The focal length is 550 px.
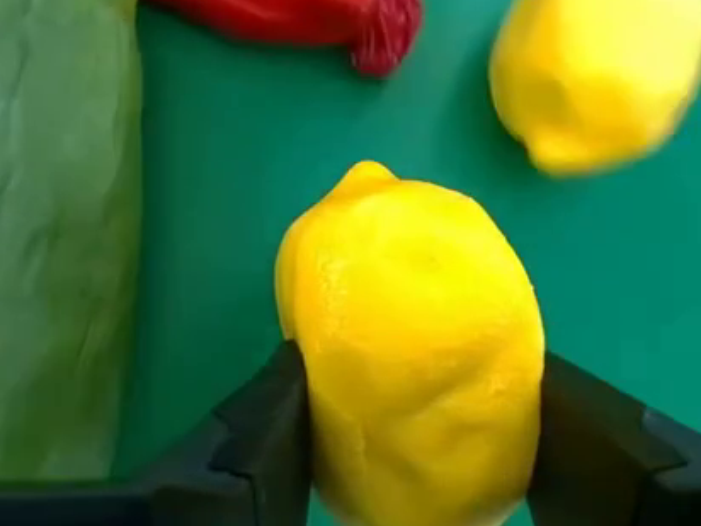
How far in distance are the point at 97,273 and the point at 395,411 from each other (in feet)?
0.23

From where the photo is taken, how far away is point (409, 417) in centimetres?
7.9

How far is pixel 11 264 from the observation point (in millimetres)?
104

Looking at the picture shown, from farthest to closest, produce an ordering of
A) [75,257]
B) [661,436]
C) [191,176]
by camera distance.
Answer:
[191,176] > [75,257] > [661,436]

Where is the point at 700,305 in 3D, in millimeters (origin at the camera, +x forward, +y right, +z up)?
(168, 106, -13)

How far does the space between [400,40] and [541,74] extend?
0.04 metres

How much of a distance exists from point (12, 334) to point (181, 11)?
9.0cm

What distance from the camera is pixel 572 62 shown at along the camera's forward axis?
133 millimetres

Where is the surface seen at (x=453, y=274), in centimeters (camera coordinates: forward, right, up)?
(8.3, 1.5, -0.2)

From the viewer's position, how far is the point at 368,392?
0.259 feet

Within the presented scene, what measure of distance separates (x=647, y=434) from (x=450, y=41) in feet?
0.42

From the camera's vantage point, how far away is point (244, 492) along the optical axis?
0.06m

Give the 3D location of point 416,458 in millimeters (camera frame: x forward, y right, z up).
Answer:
(80, 10, -29)

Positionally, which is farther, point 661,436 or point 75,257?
point 75,257

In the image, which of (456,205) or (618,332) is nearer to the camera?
(456,205)

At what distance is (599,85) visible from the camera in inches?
5.25

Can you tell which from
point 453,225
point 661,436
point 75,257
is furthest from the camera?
point 75,257

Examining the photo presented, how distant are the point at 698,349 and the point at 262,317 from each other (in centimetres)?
13.0

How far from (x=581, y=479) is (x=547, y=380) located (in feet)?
0.05

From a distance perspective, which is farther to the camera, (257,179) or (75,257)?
(257,179)

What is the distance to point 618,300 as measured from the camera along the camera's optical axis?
0.535 feet

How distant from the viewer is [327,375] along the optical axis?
0.08 m

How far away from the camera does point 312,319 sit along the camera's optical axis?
0.280 feet
